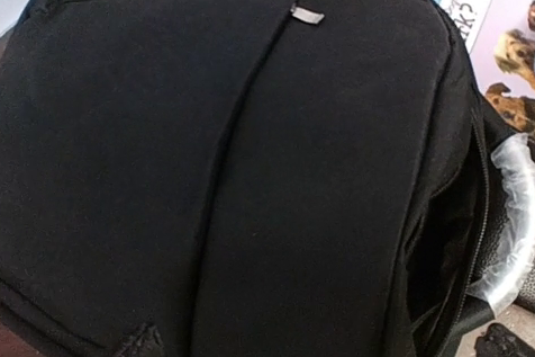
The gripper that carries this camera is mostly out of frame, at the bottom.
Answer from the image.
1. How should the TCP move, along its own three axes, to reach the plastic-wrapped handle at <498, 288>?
3.7in to the right, then 1.9in down, then 2.6in forward
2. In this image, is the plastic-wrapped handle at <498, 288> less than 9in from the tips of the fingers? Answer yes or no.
Yes
